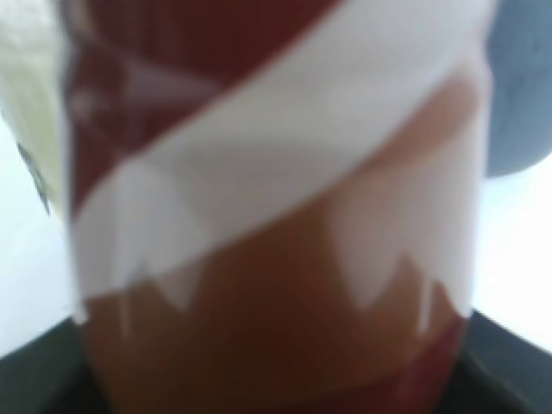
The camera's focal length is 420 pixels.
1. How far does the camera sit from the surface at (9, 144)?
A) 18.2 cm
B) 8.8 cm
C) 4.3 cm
A
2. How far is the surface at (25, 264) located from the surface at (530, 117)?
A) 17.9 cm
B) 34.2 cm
A
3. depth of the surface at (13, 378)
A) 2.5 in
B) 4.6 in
A
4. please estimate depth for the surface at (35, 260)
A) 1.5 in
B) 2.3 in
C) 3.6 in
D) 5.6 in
D
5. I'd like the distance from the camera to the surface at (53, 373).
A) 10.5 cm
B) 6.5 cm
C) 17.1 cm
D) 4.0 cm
B
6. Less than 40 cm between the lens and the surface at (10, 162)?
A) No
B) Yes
B
